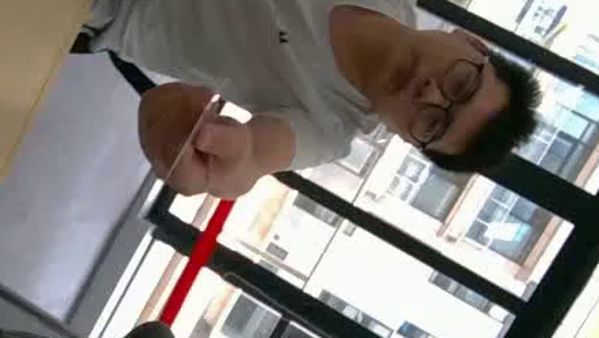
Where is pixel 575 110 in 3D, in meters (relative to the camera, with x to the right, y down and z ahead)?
(1.518, -0.315, 3.511)

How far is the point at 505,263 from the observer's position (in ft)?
12.04

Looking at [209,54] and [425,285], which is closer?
[209,54]

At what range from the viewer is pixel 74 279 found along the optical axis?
3.41 meters

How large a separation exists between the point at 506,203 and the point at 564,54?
88.9cm

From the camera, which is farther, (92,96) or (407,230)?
(407,230)

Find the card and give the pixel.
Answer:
[195,140]

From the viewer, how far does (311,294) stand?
3.87m

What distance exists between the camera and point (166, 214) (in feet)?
13.00

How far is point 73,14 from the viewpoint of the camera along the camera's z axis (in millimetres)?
713

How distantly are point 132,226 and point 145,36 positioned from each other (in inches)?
112.04

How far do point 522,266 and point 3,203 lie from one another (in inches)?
114.54

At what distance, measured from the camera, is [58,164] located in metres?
2.50

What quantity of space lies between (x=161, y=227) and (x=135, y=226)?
21.9 centimetres

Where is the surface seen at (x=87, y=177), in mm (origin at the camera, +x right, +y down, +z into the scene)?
(-1061, 40, 2856)

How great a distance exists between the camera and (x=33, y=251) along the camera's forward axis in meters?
2.68

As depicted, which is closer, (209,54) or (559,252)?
(209,54)

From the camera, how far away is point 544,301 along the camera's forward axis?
11.449 feet
